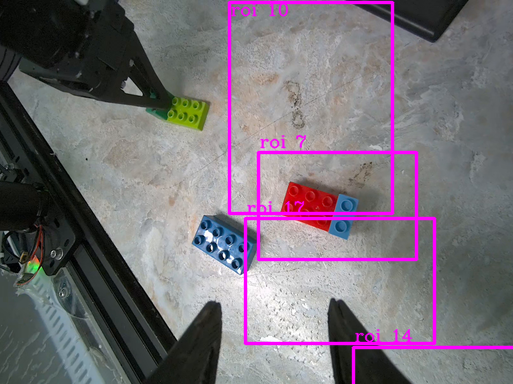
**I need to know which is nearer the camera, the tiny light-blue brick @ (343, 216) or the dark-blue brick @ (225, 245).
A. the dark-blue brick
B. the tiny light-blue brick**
B

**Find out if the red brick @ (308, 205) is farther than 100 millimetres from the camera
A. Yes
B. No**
A

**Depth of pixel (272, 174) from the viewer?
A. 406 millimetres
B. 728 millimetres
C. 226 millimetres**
C

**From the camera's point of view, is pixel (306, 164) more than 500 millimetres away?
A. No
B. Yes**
A

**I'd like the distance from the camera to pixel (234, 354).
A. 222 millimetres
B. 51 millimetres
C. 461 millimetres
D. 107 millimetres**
A

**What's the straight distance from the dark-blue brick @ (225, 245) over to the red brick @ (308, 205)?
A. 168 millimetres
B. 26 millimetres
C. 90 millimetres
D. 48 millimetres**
C

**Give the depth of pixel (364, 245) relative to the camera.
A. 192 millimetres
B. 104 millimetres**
A

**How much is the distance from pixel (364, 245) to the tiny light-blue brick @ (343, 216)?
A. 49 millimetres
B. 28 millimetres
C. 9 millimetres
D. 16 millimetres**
A

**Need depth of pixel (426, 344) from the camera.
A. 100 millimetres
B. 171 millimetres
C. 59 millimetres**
B

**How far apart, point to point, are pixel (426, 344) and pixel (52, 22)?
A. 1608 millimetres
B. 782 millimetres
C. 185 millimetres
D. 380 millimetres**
D

